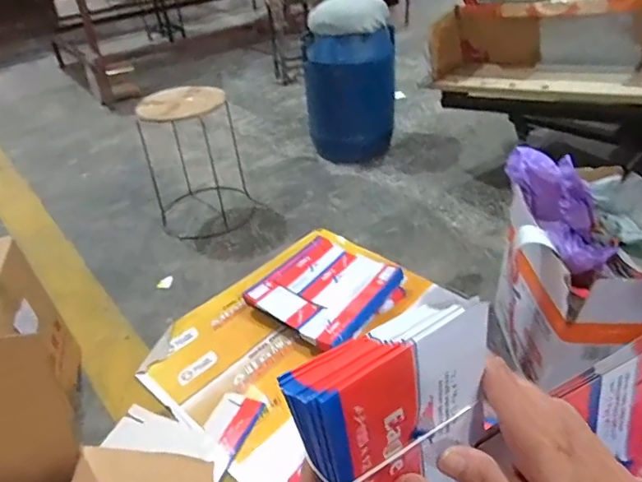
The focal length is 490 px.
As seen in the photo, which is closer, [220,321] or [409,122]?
[220,321]

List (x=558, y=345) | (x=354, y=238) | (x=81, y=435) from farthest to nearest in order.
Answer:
(x=354, y=238), (x=81, y=435), (x=558, y=345)

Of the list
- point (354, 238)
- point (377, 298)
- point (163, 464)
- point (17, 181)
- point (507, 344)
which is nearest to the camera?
point (163, 464)

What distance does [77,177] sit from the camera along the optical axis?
2.11m

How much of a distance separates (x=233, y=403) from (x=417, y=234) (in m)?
0.81

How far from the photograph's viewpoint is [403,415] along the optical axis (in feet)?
0.82

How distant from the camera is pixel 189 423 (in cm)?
112.6

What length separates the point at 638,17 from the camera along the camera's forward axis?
1.25 m

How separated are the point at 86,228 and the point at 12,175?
2.696 ft

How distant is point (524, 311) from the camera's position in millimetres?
1090

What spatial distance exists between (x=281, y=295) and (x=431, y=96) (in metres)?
1.51

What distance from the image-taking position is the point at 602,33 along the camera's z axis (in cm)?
135.6

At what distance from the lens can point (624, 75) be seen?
4.648 feet

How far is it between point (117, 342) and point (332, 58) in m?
1.29

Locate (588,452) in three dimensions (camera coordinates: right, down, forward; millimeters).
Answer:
(144, 114, 264)

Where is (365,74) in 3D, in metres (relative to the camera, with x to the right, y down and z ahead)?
(0.172, -0.645, 1.904)

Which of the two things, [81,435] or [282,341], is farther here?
[282,341]

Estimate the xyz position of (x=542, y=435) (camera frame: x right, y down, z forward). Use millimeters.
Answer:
(118, 104, 262)

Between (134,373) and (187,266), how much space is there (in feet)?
1.46

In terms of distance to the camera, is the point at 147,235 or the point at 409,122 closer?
the point at 147,235

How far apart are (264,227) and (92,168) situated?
94.8cm

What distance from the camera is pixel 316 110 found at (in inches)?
81.29

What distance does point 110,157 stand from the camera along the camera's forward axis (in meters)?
2.21
